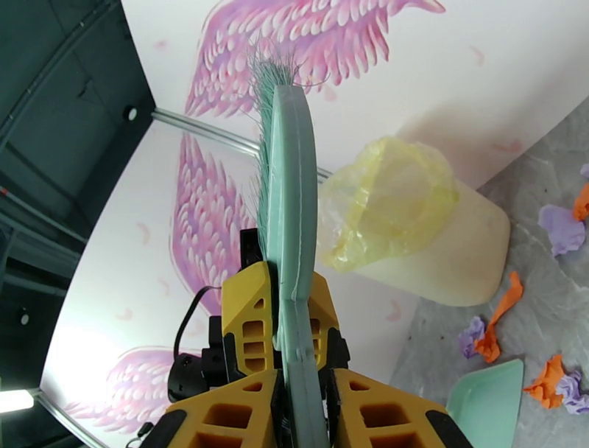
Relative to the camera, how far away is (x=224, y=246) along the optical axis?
31.55 inches

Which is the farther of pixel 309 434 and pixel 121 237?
pixel 121 237

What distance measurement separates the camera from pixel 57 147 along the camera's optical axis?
174.5cm

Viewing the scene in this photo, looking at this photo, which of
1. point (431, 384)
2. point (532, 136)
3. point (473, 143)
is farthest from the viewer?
point (473, 143)

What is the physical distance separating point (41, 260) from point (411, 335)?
2686 millimetres

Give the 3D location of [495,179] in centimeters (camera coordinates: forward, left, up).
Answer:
(55.6, -40.6, 9.5)

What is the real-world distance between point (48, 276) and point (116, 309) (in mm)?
2201

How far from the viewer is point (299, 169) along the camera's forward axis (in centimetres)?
8.5

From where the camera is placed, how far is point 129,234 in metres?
0.782

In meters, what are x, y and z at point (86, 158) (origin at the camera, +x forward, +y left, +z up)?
(2.094, 1.835, 0.558)

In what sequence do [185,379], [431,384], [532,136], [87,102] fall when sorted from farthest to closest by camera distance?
[87,102] → [431,384] → [532,136] → [185,379]

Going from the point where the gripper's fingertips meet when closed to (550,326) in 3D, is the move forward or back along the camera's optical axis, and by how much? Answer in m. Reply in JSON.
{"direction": "forward", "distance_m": 0.174}

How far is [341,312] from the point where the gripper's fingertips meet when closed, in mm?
715

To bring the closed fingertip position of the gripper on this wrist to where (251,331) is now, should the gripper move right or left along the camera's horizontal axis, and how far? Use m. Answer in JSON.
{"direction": "left", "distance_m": 0.027}

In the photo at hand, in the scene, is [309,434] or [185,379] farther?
[185,379]

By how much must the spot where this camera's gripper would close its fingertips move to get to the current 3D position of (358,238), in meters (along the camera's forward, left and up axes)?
(0.310, -0.069, 0.031)

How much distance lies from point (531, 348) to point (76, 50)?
273.3 cm

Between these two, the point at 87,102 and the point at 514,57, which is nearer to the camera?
the point at 514,57

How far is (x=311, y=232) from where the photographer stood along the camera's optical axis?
0.286ft

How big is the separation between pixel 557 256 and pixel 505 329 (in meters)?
0.130

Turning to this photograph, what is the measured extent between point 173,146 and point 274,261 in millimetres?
858

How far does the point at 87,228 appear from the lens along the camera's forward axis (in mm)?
2193

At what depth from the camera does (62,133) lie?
5.705 ft

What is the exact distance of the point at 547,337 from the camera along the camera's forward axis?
0.261 m

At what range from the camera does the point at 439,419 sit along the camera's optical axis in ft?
0.189

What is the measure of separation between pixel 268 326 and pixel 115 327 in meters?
0.787

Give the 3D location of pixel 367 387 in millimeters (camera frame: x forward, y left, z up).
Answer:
(76, -18, -45)
